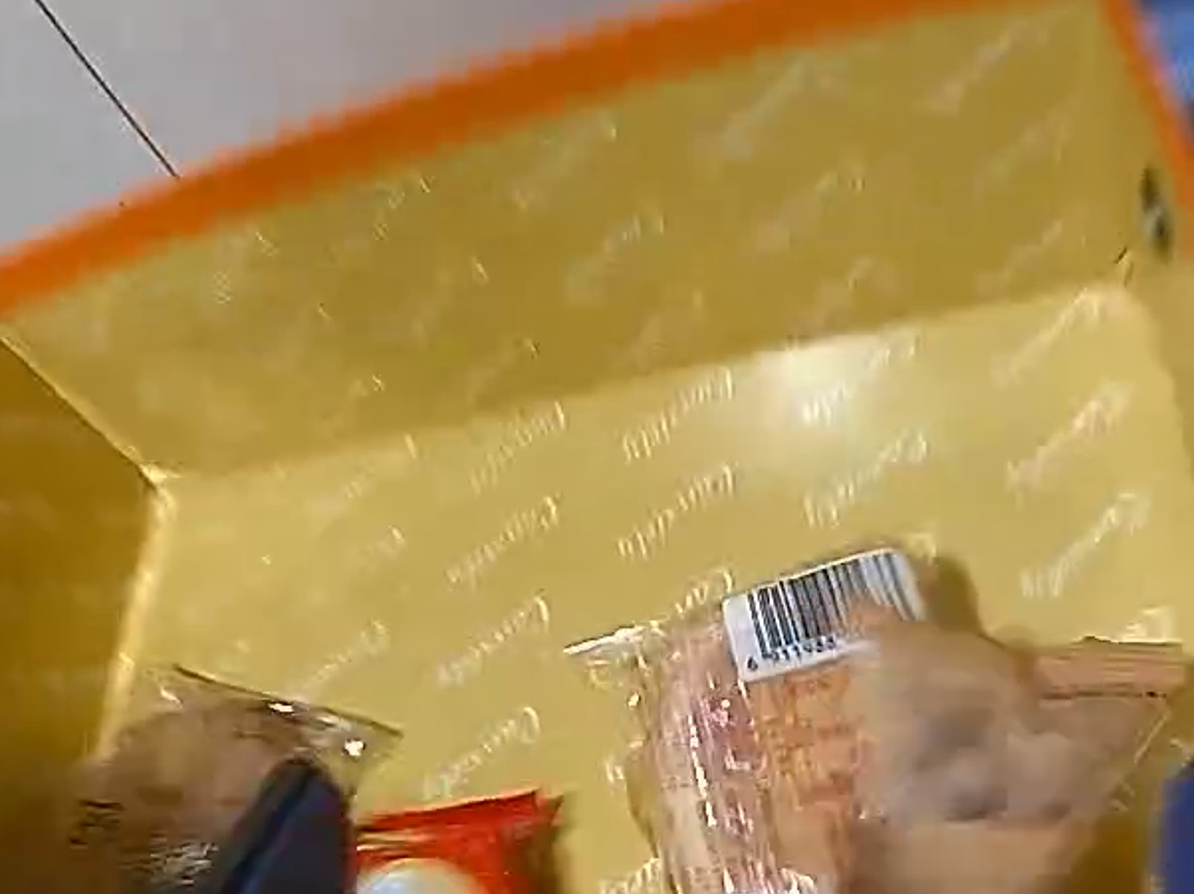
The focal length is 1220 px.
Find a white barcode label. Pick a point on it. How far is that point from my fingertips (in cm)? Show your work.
Where the fingertips would meet: pixel (769, 783), depth ≈ 12.9 cm
White barcode label: pixel (792, 623), depth ≈ 24.5 cm
Ahead = object depth - fingertip depth = 24.5 - 12.9 = 11.6 cm
Right of the fingertips ≈ 0.6 cm
Down from the fingertips ≈ -0.1 cm
Total distance = sqrt(ahead^2 + right^2 + down^2) = sqrt(11.6^2 + 0.6^2 + (-0.1)^2) = 11.6 cm
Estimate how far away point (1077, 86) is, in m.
0.263
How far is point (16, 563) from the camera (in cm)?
31.8
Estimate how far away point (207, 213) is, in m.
0.293
